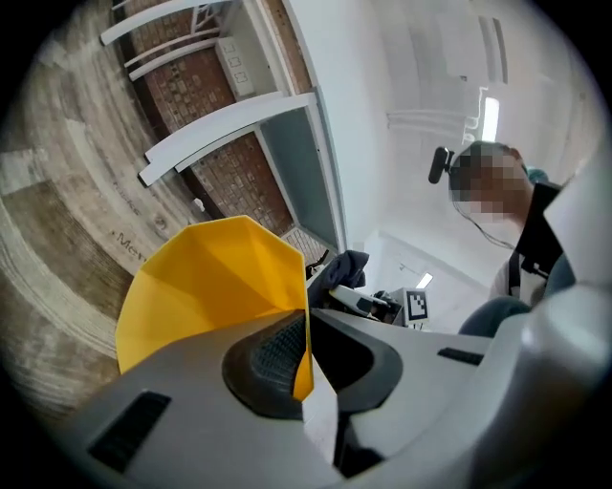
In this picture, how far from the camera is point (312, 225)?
From the viewpoint of this photo, point (312, 225) is 142 centimeters away.
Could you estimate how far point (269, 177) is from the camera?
The distance from the camera to point (269, 177) is 130 centimeters.
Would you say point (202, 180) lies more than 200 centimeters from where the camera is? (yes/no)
no
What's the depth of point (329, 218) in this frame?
The depth of point (329, 218) is 101 centimeters.
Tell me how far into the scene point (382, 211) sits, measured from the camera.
Measured from the camera, point (382, 211) is 289 centimeters away.
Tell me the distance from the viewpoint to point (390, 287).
The estimated depth of point (390, 287) from the camera is 500 centimeters.
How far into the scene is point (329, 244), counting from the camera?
From the viewpoint of this photo, point (329, 244) is 134 centimeters away.
